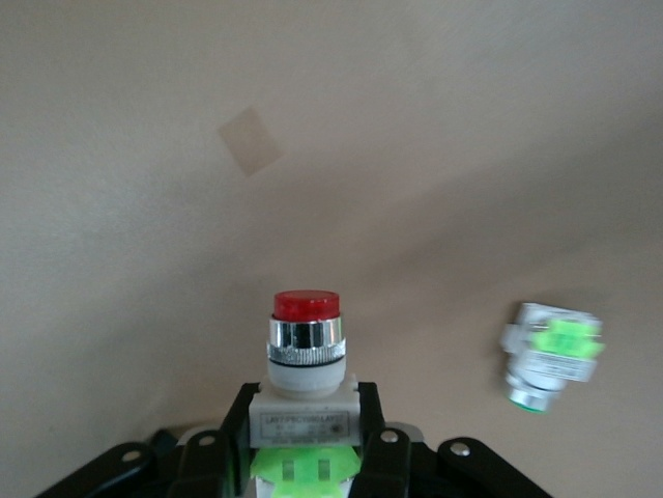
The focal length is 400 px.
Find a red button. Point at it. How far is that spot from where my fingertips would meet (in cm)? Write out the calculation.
Where the fingertips would meet: pixel (309, 405), depth ≈ 16.4 cm
Red button: pixel (293, 305), depth ≈ 15.0 cm
Forward = object depth - fingertip depth = 15.0 - 16.4 = -1.4 cm
Right of the fingertips ≈ -0.5 cm
Down from the fingertips ≈ -4.3 cm
Total distance = sqrt(forward^2 + right^2 + down^2) = sqrt((-1.4)^2 + (-0.5)^2 + (-4.3)^2) = 4.5 cm
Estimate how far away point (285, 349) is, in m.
0.147
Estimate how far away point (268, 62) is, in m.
0.203
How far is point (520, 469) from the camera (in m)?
0.286
